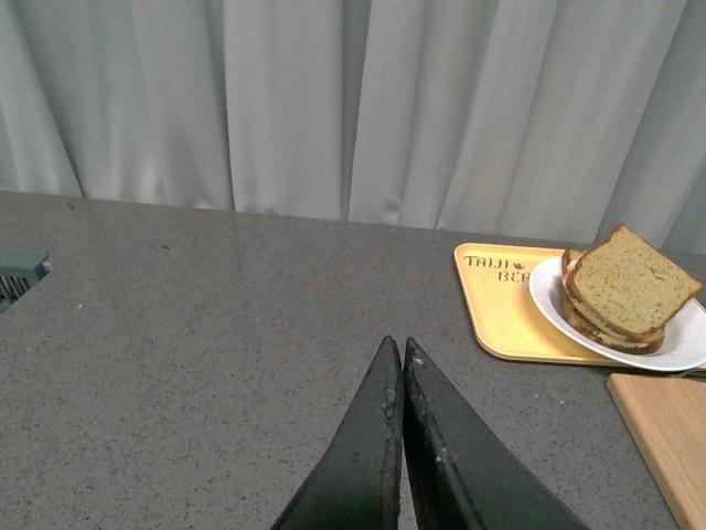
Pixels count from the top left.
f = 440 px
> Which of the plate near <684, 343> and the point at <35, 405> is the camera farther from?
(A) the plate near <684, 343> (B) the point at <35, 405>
A
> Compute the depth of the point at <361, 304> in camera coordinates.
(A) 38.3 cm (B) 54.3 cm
B
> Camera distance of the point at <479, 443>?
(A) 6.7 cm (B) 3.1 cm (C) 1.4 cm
A
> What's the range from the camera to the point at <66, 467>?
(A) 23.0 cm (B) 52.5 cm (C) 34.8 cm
C
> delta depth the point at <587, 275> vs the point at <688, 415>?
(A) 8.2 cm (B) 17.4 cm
A
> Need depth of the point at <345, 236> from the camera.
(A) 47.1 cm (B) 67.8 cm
B
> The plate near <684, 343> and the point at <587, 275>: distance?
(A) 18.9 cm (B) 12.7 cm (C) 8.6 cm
B
